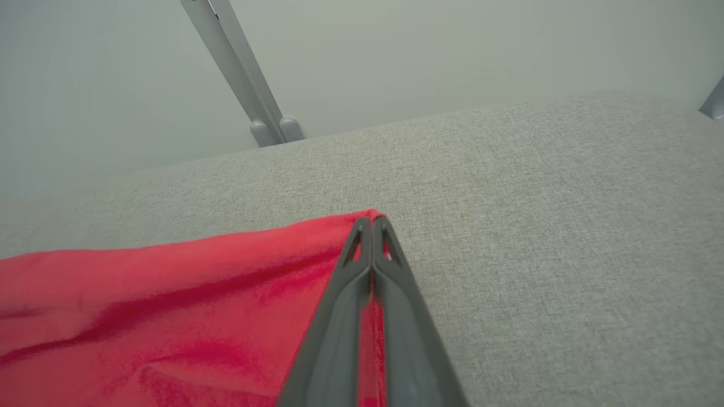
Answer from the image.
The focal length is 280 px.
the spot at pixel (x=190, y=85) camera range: 0.534 m
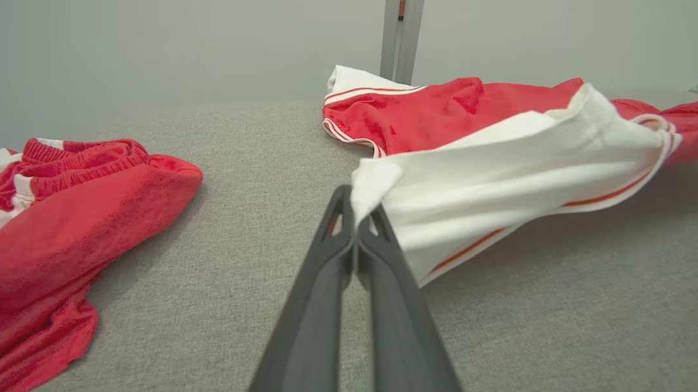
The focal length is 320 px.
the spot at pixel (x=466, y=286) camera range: 0.205 m
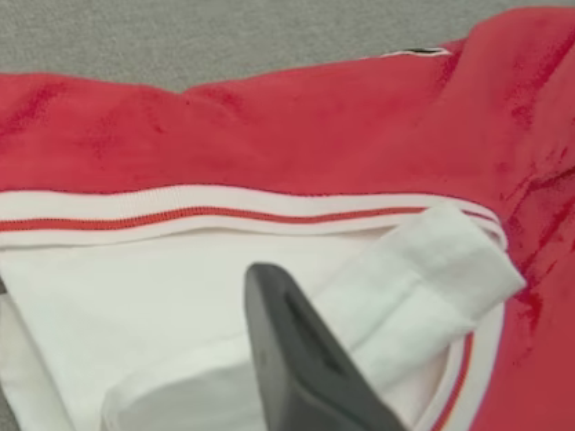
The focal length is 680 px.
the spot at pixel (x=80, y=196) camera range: 0.191 m
